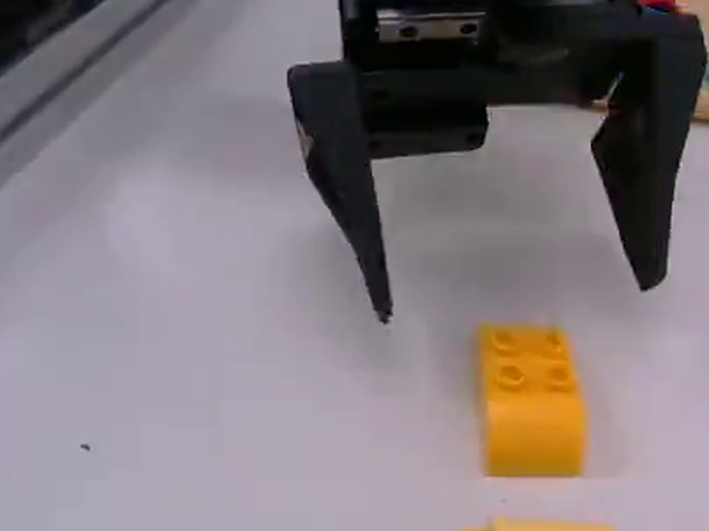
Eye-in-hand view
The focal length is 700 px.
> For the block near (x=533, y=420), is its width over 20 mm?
Yes
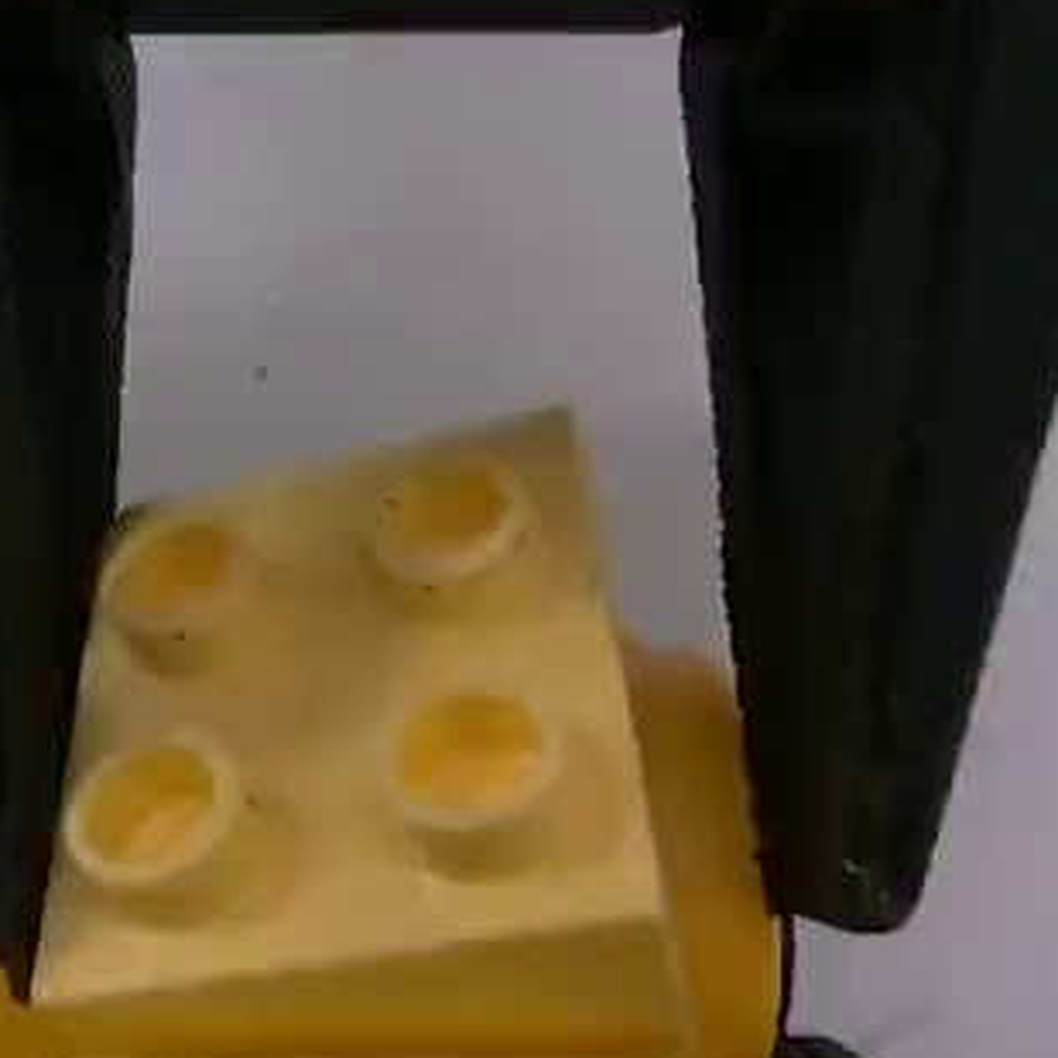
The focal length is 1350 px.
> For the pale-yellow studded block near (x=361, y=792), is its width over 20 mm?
Yes
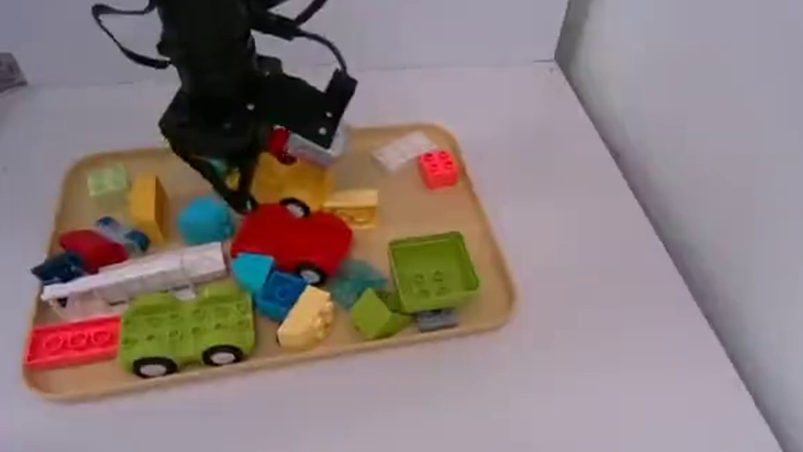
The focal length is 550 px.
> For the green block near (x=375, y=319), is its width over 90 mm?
No
